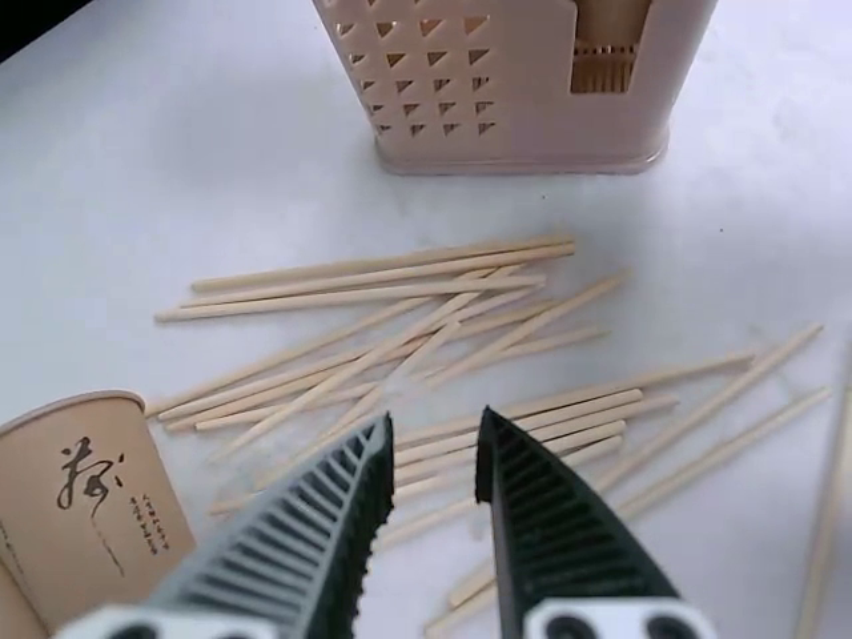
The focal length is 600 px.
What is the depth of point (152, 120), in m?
0.354
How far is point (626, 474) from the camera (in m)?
0.254
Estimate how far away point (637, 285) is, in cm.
27.8
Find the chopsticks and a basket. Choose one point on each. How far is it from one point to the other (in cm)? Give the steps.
Chopsticks: at (401, 334), depth ≈ 28.6 cm
Basket: at (506, 80), depth ≈ 24.2 cm
Offset in the image plane ≈ 11.2 cm
Depth offset = 28.6 − 24.2 = 4.4 cm
Total distance = √(offset in the image plane² + depth offset²) = √(11.2² + 4.4²) = 12.0 cm
